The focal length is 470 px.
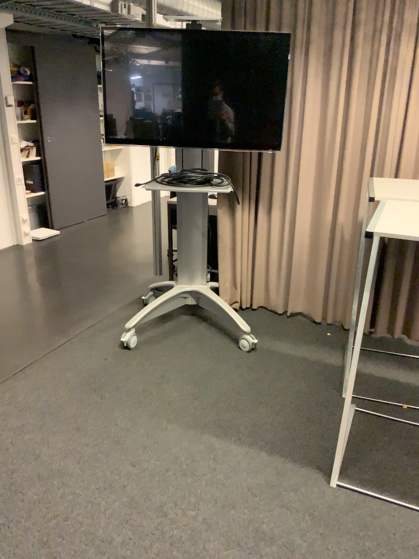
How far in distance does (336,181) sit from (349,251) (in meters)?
0.48

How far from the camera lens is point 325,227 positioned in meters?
3.16

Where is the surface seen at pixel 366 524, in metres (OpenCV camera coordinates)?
(0.60, 0.95, 1.76)

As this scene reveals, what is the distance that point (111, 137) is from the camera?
2820 mm

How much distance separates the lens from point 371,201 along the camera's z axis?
6.93 feet

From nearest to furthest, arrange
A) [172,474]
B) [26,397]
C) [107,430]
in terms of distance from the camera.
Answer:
[172,474] < [107,430] < [26,397]

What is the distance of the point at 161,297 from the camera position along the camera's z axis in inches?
125

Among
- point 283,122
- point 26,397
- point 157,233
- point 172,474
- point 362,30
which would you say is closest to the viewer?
point 172,474

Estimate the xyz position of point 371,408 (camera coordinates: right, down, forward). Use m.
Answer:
(0.82, 0.68, 2.35)

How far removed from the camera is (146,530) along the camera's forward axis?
173 cm

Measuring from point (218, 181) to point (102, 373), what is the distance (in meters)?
1.34

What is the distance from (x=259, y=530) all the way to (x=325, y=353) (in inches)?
55.5

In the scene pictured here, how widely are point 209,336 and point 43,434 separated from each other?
4.23ft

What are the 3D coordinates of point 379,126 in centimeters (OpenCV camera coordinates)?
(102, -87, 277)

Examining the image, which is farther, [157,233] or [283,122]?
[157,233]

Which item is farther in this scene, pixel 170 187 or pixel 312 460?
pixel 170 187

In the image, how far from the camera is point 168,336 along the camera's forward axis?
314 centimetres

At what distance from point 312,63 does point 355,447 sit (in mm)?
2245

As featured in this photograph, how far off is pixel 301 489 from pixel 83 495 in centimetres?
88

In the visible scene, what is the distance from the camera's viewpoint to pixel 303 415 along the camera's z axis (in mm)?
2363

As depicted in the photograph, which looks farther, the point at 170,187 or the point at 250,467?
the point at 170,187

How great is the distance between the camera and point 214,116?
2.78m

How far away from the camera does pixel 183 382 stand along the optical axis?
2.64 m
